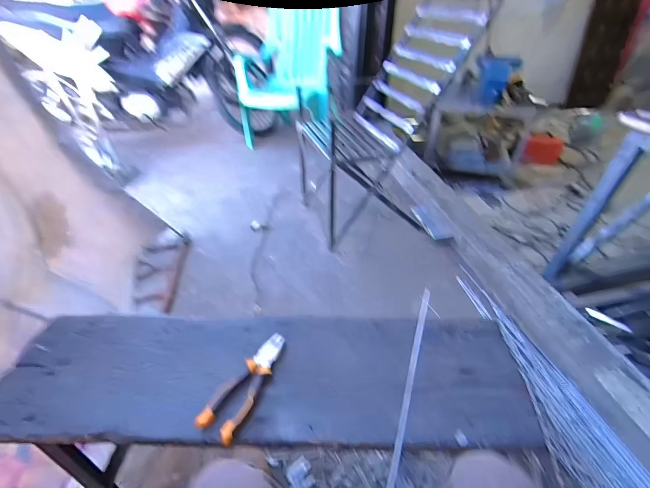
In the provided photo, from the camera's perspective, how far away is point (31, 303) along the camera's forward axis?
0.871m

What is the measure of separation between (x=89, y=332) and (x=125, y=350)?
100 millimetres

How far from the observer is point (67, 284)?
1.027 metres

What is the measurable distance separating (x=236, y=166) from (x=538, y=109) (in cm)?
202.0

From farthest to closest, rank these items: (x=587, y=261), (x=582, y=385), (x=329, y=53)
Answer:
1. (x=329, y=53)
2. (x=587, y=261)
3. (x=582, y=385)

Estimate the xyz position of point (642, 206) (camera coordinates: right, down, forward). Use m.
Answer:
(1.404, -0.165, 1.394)

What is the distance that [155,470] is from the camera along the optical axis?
32.83 inches

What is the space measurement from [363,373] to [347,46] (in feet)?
7.039

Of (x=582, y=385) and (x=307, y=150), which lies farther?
(x=307, y=150)

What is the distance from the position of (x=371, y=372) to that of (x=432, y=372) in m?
0.110

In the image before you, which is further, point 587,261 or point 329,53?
point 329,53

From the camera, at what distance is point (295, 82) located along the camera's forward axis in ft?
7.394

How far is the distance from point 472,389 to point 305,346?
311 millimetres

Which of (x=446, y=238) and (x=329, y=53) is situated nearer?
(x=446, y=238)

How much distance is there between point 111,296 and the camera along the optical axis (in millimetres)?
1140

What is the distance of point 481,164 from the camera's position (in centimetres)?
224.8

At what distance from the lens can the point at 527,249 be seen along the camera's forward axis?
182.3cm

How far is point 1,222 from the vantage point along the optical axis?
0.830 metres

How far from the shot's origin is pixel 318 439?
0.516 metres

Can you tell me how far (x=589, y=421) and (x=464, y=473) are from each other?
73.0 centimetres

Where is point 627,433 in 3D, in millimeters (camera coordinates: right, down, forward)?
(780, 487, 796)

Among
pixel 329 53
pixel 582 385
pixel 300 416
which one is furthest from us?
pixel 329 53

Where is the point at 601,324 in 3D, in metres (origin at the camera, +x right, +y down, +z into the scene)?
(1.080, 0.316, 1.225)
